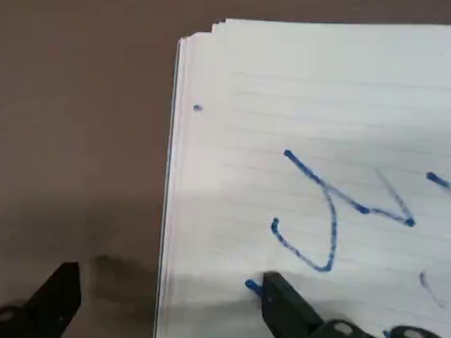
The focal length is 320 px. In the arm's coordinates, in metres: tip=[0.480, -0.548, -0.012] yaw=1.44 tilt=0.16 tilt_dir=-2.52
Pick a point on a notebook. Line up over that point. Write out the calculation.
Notebook: at (308, 174)
Where the gripper would land: (174, 268)
Offset right in the picture ≈ 0.060 m
Offset up in the picture ≈ 0.047 m
Picture right, in the arm's axes = (cos(yaw), sin(yaw)) = (cos(1.44), sin(1.44)) = (0.130, 0.991)
Picture up, in the arm's axes = (-sin(yaw), cos(yaw)) = (-0.991, 0.130)
Move = offset right · picture right + offset up · picture up = 0.060 · (0.130, 0.991) + 0.047 · (-0.991, 0.130) = (-0.039, 0.066) m
Target = tip + move = (0.480, -0.548) + (-0.039, 0.066) = (0.441, -0.482) m
Distance to move = √((-0.039)² + 0.066²) = 0.077 m
Lined up before moving (within 0.02 m)? 0.077 ≥ 0.02, so no
